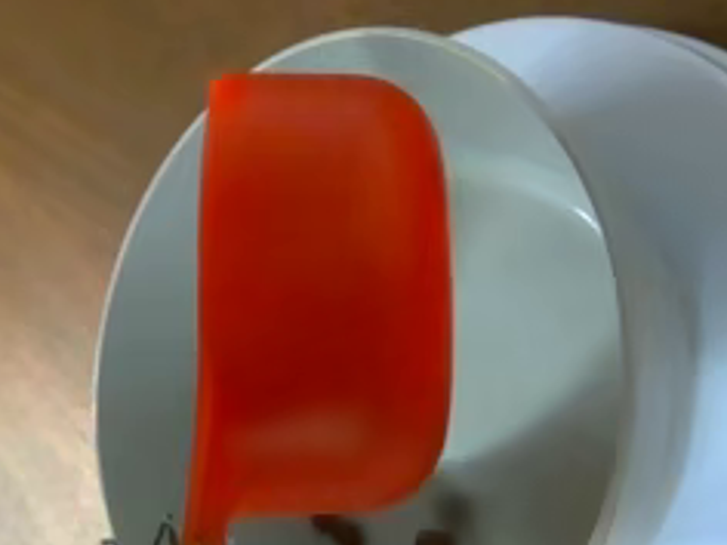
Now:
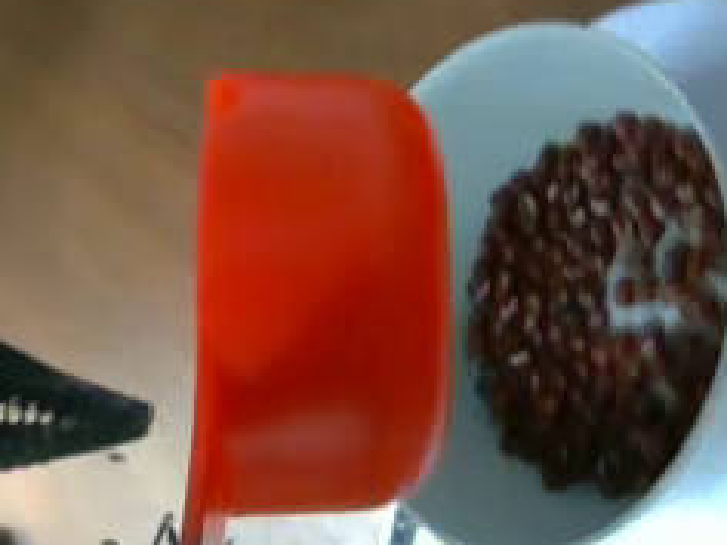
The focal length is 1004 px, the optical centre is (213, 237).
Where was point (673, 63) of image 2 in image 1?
[551, 97]
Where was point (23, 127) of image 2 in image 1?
out of view
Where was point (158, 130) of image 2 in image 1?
out of view
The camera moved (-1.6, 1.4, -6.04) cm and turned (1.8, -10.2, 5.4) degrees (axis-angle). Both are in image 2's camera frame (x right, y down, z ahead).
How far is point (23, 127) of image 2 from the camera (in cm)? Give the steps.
In image 1: out of view, so can't triangulate
Estimated depth ≈ 81.0 cm
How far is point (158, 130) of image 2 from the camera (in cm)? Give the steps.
In image 1: out of view, so can't triangulate
Estimated depth ≈ 58.9 cm
